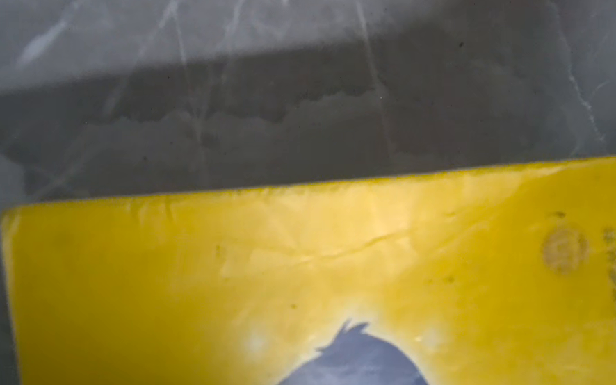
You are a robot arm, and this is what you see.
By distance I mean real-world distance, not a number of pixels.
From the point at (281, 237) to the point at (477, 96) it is 11 centimeters.
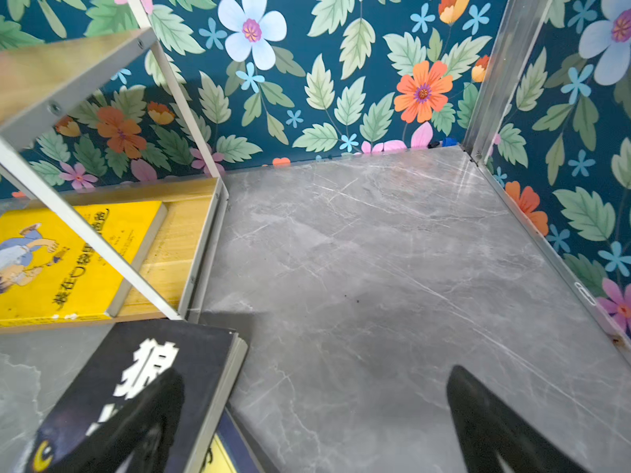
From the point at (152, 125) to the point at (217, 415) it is 42 centimeters.
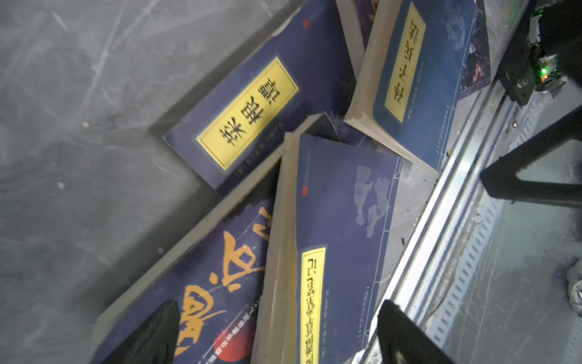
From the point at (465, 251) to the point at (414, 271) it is 9 centimeters.
